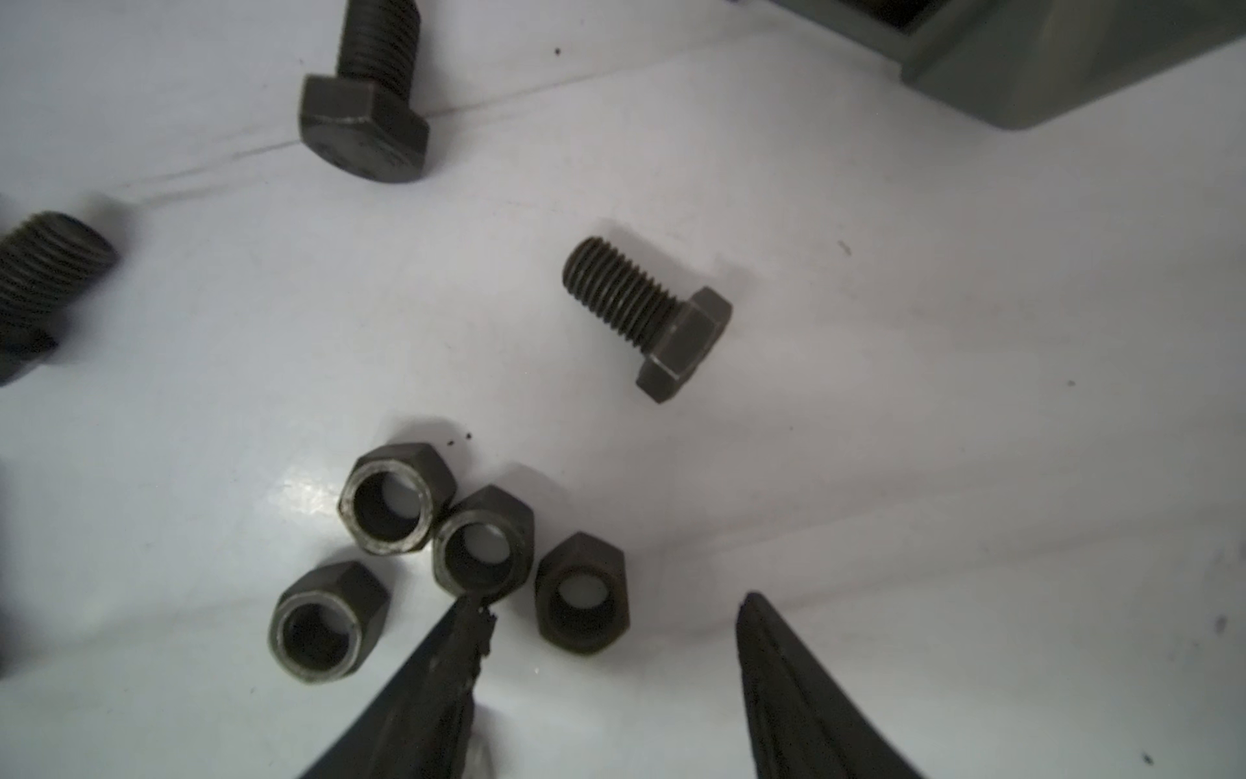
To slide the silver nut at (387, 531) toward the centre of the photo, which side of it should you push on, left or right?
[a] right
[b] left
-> b
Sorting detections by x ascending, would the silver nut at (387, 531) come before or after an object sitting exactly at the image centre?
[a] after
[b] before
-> b
